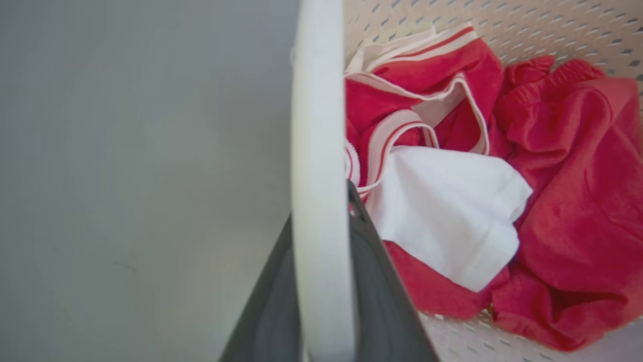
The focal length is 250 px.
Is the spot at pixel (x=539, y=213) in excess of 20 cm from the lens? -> no
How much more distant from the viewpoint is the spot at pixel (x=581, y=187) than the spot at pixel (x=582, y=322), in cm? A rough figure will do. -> 2 cm
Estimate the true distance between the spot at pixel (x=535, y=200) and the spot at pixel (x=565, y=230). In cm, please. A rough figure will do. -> 2 cm
